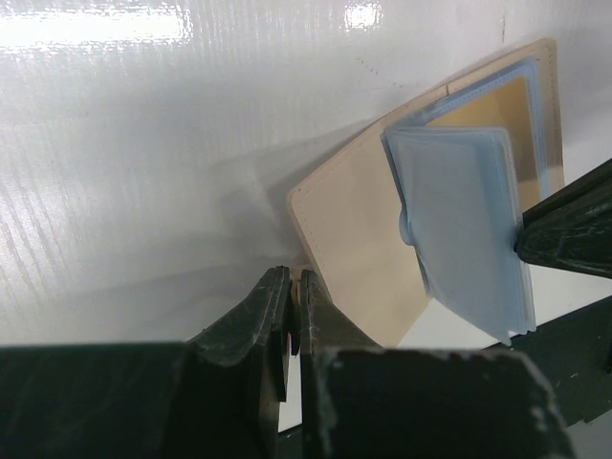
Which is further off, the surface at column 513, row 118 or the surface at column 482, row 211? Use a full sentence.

Ranking the surface at column 513, row 118 and the surface at column 482, row 211 by depth, the farther comes out as the surface at column 513, row 118.

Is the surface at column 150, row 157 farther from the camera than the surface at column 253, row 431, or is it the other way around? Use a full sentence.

Looking at the surface at column 150, row 157 and the surface at column 253, row 431, the one further back is the surface at column 150, row 157.

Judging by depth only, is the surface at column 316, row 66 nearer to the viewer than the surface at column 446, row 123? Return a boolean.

True

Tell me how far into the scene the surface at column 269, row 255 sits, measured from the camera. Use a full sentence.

The distance from the camera to the surface at column 269, row 255 is 6.7 inches.

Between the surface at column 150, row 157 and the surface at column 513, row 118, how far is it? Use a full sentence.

The distance from the surface at column 513, row 118 to the surface at column 150, row 157 is 6.7 inches.

